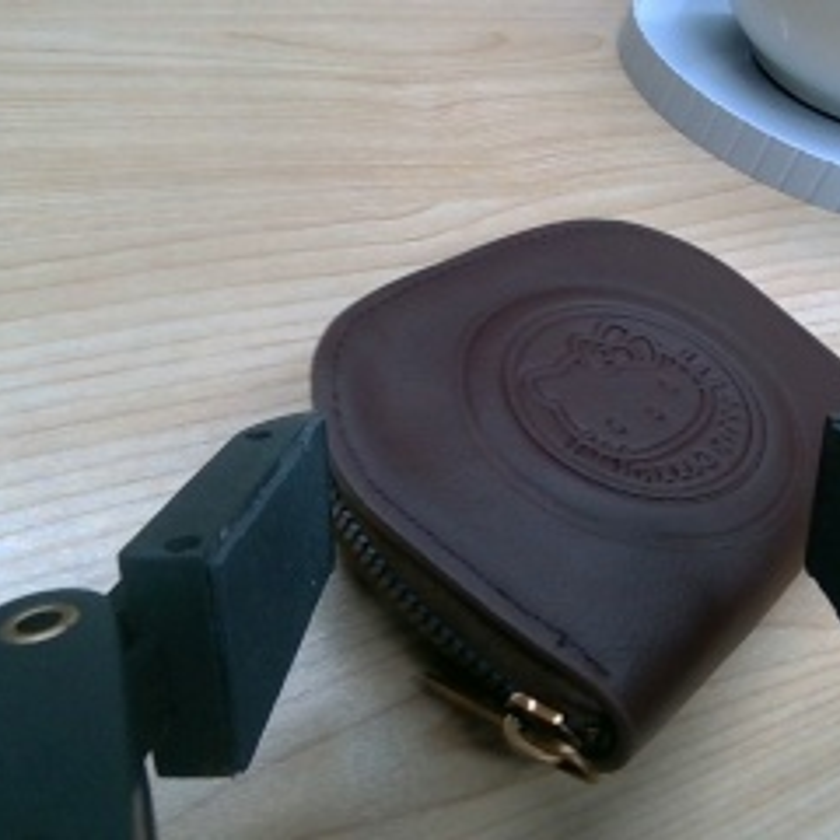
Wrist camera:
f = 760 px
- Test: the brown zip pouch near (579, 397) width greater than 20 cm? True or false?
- False.
